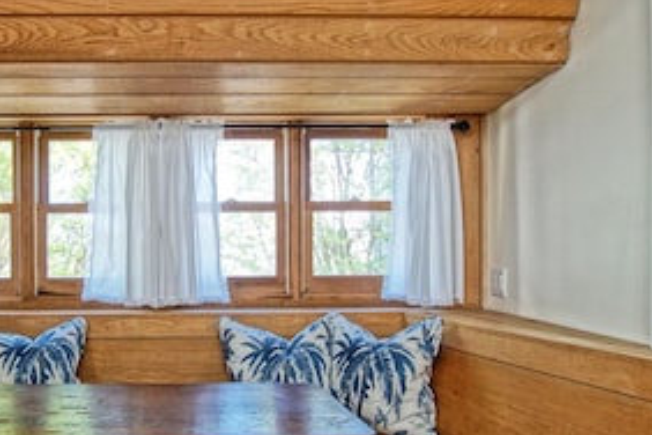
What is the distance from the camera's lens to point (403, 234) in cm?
280

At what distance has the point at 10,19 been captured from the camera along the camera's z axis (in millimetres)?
1723

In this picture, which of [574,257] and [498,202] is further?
[498,202]

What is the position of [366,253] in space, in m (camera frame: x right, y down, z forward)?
(0.16, 0.19, 2.91)

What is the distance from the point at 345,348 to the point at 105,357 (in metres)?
1.05

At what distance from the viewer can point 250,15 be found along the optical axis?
6.47 ft

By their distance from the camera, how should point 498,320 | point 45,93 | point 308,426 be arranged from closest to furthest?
point 308,426, point 45,93, point 498,320

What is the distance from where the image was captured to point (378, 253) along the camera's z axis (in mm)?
2913

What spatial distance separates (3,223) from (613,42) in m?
2.55

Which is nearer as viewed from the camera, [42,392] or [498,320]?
[42,392]

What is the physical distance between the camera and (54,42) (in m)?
1.77

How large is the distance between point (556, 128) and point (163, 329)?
1.78m

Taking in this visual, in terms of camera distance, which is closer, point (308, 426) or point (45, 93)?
point (308, 426)

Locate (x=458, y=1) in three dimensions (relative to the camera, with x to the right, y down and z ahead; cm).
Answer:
(42, -75, 218)

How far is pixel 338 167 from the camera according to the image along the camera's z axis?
288cm

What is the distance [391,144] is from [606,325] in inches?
46.4

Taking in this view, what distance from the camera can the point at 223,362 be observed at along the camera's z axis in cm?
240

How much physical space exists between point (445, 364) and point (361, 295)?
0.59 meters

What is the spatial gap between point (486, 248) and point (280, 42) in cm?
148

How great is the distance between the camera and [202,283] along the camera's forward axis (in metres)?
2.53

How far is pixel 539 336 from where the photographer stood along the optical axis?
2.09 m

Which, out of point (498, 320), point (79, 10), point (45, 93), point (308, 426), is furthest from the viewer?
point (498, 320)

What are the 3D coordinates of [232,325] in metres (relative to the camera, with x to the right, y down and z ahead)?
(-0.42, 0.47, 2.36)
